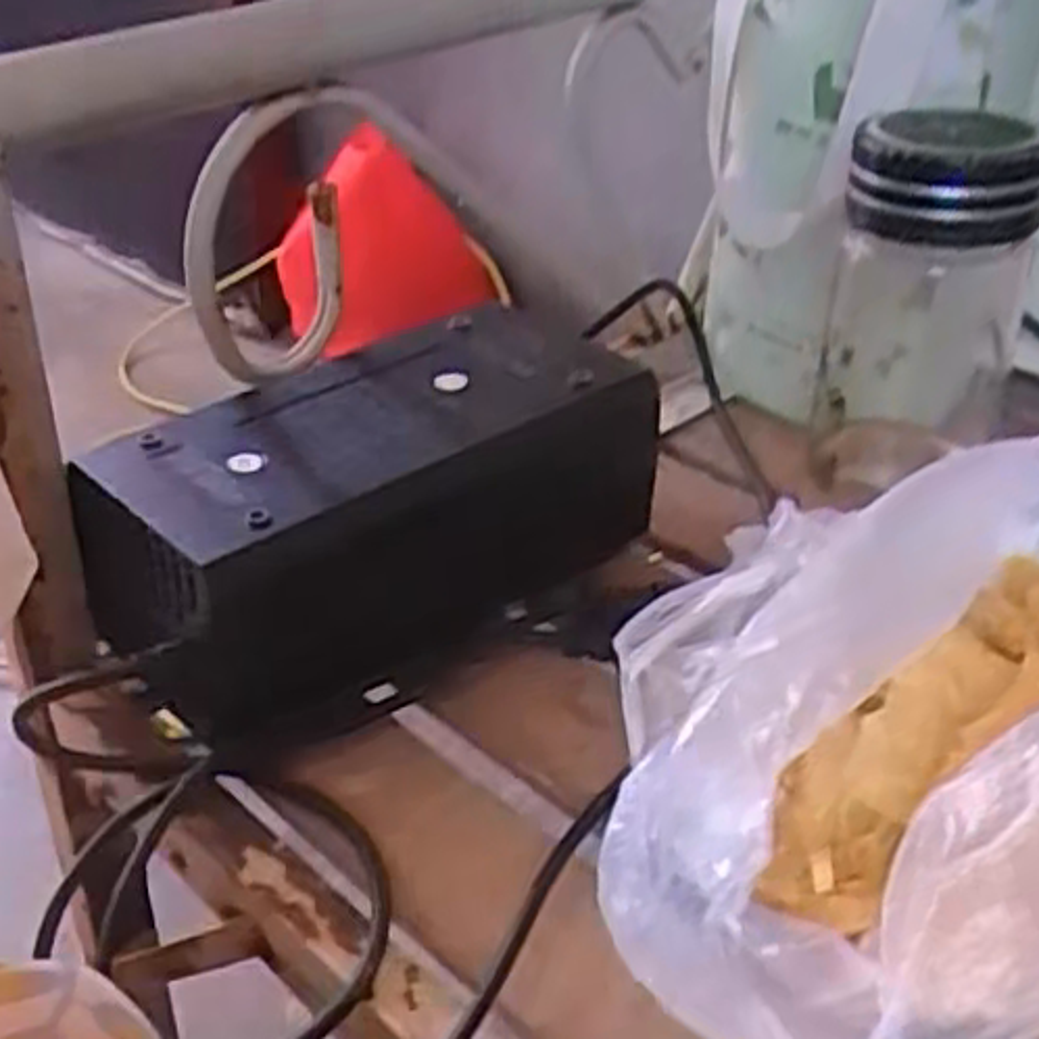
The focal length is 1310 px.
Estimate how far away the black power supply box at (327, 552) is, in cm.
51.9
